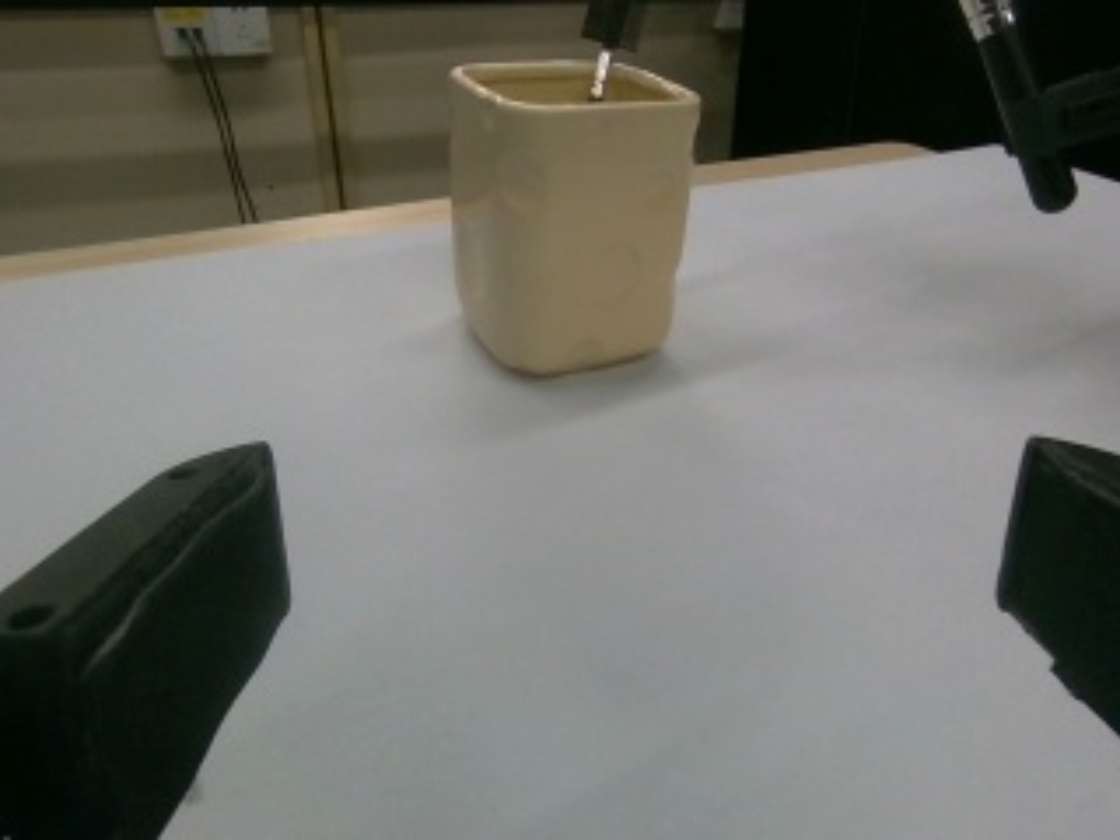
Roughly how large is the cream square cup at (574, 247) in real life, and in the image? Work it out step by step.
True size ~ 13.2 cm
Opposite edges: (574, 64), (574, 369)
Size in pixels = 369 - 64 = 305 px
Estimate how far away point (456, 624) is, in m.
0.211
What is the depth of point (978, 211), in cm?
52.0
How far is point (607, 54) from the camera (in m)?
0.320
